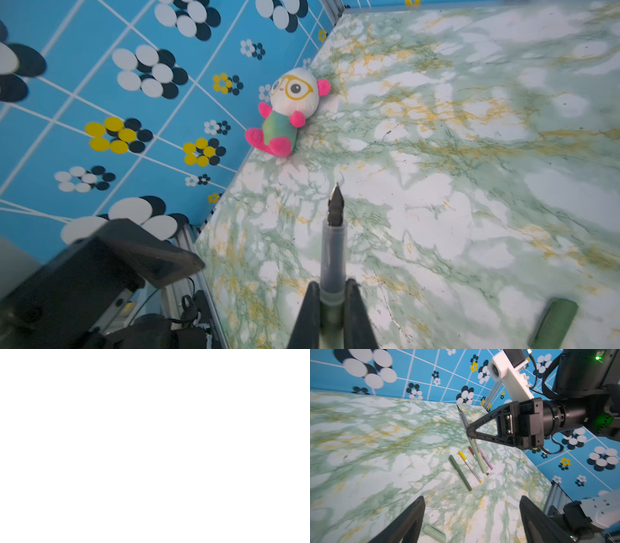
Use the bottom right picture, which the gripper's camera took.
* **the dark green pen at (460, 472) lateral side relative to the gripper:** Left.
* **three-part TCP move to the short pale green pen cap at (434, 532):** 84 mm left; 199 mm down; 69 mm forward.
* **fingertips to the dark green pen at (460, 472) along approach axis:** 232 mm.
